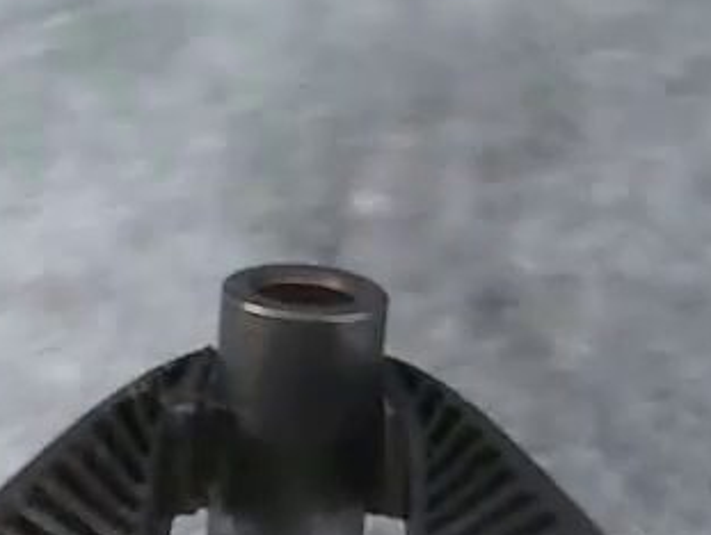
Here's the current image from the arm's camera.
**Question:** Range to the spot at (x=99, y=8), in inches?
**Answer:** about 5.7 in

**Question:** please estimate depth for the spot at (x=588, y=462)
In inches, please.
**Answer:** about 6.0 in

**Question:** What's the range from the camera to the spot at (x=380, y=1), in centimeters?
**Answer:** about 14.3 cm

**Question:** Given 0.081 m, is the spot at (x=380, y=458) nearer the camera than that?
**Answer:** nope

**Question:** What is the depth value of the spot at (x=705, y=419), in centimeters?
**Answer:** about 15.1 cm

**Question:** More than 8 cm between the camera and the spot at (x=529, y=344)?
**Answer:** yep

